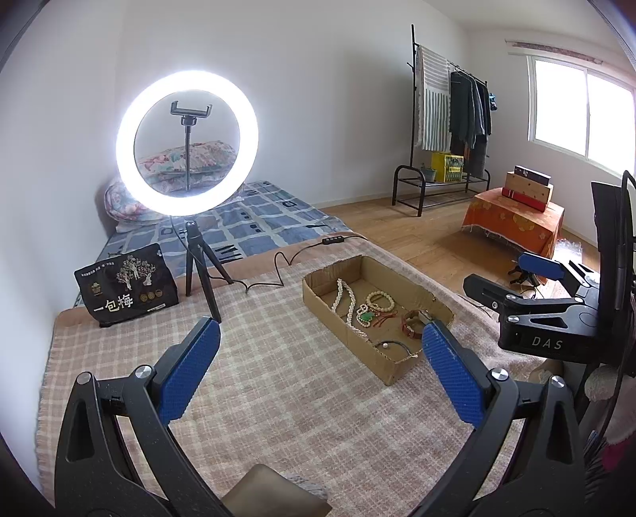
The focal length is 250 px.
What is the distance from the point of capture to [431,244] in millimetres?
1452

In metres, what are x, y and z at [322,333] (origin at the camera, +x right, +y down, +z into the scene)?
(0.006, 0.150, 0.428)

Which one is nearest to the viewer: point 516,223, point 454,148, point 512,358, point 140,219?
point 512,358

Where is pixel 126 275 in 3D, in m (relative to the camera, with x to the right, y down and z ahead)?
(-0.412, 0.053, 0.406)

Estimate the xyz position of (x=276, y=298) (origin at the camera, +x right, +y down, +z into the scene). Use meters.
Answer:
(-0.092, 0.103, 0.516)

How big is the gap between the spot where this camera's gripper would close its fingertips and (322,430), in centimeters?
24.5

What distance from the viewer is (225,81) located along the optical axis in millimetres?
314

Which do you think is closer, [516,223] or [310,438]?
[310,438]

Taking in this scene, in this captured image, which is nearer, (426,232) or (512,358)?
(512,358)

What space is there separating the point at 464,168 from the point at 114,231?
2947mm

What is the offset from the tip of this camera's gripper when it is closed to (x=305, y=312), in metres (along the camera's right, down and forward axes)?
(-0.025, 0.088, 0.350)

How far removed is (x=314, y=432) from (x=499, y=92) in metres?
3.695

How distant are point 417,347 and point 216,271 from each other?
20.02 inches

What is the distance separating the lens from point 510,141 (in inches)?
85.38

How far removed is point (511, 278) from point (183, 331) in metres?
1.518

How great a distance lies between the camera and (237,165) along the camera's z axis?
1.312 feet

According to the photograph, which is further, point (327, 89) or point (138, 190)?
point (327, 89)

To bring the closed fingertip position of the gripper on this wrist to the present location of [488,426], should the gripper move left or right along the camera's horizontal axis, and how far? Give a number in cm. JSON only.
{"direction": "right", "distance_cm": 4.5}

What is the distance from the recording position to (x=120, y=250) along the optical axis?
2.504 ft

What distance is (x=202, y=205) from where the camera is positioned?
40.6 centimetres

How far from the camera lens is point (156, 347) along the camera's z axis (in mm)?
368

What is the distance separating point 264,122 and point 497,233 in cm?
179.1

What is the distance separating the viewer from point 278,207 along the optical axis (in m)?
1.120

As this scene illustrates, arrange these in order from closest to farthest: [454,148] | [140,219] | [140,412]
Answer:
[140,412]
[140,219]
[454,148]

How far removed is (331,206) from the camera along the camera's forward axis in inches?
82.22

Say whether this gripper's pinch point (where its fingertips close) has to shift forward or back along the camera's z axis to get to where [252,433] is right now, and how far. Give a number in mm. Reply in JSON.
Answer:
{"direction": "forward", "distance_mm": 124}

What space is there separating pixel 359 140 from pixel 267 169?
2.763 feet
